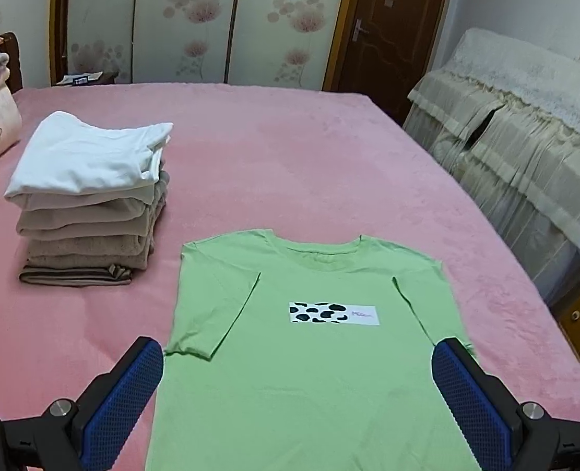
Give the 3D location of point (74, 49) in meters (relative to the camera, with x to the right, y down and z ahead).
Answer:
(-1.586, -1.398, 1.676)

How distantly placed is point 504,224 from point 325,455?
1.307 metres

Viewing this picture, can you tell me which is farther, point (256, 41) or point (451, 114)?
point (256, 41)

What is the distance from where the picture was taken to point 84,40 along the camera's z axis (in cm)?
165.5

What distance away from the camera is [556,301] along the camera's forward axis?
3.334ft

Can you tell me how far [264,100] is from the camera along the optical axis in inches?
51.04

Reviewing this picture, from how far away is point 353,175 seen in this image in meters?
0.834

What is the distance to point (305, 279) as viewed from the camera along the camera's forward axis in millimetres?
517

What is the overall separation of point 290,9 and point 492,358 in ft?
7.249

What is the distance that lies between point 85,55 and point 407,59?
9.060ft

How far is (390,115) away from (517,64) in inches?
68.58

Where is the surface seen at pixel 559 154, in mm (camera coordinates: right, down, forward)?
(1052, -335, 896)

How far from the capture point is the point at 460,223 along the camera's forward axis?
0.727 m

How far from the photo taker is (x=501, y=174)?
1169 mm

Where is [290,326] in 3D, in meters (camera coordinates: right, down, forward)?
(0.001, 0.128, 0.443)

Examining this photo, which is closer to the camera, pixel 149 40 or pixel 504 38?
pixel 504 38

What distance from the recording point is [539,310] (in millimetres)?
524

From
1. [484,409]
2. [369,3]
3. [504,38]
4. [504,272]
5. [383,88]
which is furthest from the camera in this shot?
[383,88]

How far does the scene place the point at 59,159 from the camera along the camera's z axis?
38.4 centimetres

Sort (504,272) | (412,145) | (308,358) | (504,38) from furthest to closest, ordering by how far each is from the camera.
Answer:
(504,38) > (412,145) > (504,272) > (308,358)

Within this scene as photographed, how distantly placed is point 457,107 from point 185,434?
183.8 centimetres

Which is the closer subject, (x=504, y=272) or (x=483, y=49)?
(x=504, y=272)

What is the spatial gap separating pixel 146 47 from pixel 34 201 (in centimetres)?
201.6
